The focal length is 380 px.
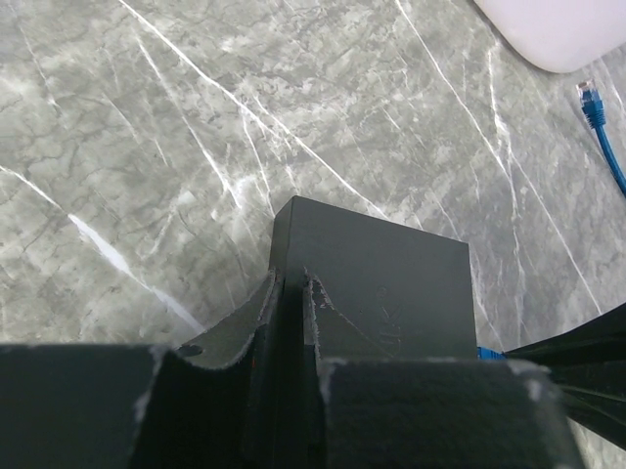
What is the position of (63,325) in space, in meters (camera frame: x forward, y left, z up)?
(0.137, 0.090, -0.032)

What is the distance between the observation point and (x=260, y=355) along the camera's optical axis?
0.240ft

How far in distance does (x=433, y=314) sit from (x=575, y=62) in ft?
0.990

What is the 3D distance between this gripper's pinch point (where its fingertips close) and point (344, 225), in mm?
37

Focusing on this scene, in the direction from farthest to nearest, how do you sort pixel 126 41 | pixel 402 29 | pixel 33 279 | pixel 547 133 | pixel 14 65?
pixel 547 133 > pixel 402 29 > pixel 126 41 > pixel 14 65 > pixel 33 279

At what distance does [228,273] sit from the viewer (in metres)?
0.168

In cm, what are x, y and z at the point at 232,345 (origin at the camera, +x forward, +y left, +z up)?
(7.9, 1.6, -2.3)

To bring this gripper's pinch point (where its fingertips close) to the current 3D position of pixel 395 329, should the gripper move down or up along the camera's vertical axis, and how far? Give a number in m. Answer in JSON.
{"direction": "down", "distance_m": 0.022}

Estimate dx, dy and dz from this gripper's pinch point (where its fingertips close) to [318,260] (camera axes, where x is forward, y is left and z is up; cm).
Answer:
(0.9, -0.9, 0.8)

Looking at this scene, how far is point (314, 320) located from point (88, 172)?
12.1 centimetres

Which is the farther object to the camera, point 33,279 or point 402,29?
point 402,29

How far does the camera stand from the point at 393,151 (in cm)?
23.5

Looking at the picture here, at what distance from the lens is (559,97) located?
1.144 ft

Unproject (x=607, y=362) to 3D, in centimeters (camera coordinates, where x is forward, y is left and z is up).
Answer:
(15.0, -11.7, -5.0)

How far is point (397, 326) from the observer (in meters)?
0.164

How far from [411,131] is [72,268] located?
204mm

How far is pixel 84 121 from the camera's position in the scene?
164 mm

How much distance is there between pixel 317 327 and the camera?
91 mm

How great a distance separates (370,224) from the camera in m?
0.176

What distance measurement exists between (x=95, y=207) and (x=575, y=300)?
296mm

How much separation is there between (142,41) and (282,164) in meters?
0.092

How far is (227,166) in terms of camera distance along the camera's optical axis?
0.185 m

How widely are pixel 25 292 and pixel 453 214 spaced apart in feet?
0.720

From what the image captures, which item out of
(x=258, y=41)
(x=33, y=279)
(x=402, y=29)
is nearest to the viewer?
(x=33, y=279)

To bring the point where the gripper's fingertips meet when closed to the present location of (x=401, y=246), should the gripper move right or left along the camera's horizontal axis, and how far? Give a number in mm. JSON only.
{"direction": "right", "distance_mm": 48}

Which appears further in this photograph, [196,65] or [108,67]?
[196,65]
